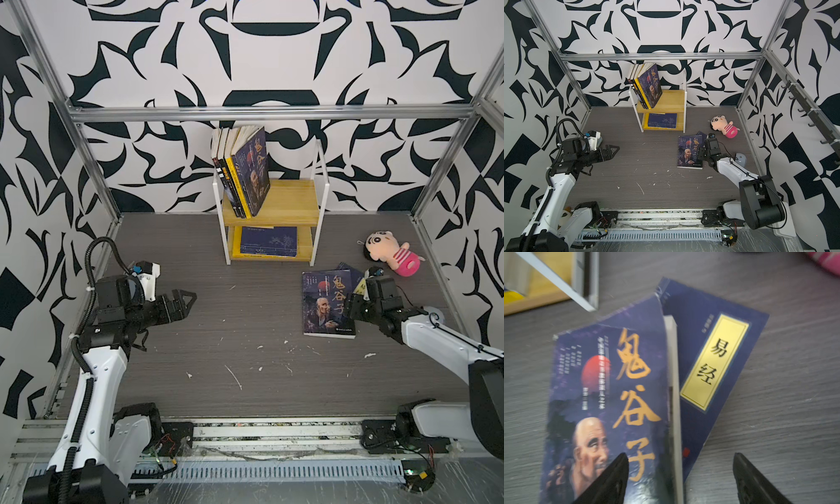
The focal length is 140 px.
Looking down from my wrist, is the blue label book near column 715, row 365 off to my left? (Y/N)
N
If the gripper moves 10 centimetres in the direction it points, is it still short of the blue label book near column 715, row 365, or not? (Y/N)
N
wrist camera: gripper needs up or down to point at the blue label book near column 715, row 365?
up
